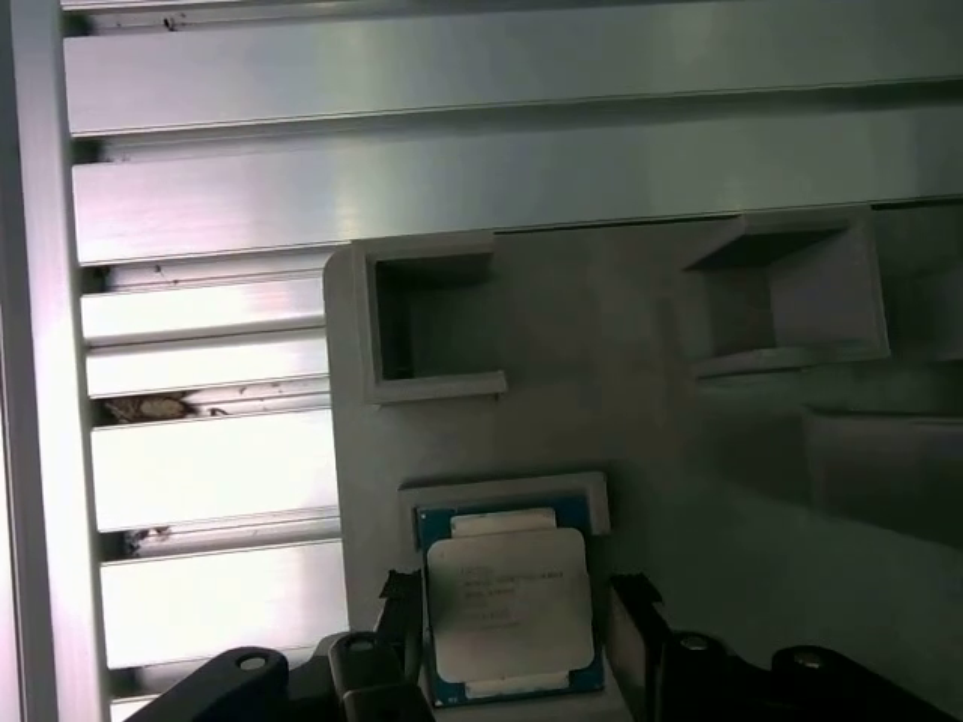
[request] How broad is the grey parts holder at (793,297)? Report lengths in cm. Just the number.
[reply] 4.7
[request] What depth would a depth sensor at the camera report for the grey parts holder at (793,297)? Report lengths in cm. Just the number.
[reply] 16.9
